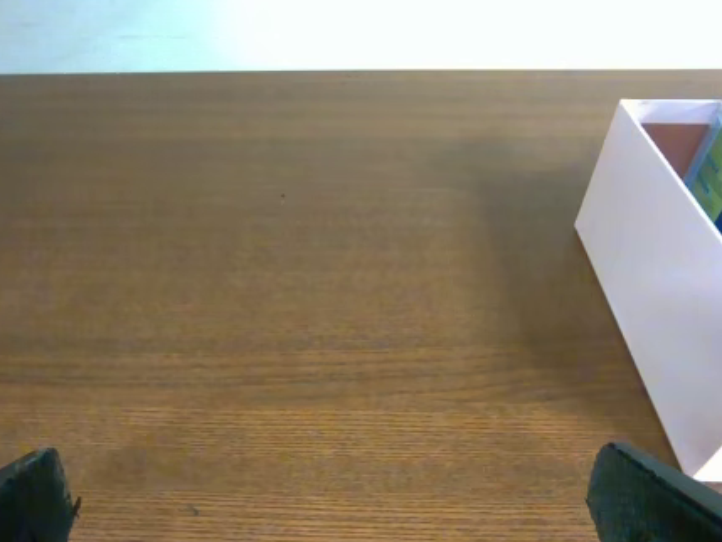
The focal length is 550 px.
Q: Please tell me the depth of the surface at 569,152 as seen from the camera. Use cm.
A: Roughly 47 centimeters
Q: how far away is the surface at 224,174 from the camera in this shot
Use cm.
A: Roughly 44 centimeters
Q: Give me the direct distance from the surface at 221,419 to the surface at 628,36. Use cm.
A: Roughly 56 centimeters
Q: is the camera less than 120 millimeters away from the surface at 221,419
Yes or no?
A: No
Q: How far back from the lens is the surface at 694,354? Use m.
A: Roughly 0.25 meters
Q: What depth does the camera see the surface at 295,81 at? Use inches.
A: Roughly 23 inches
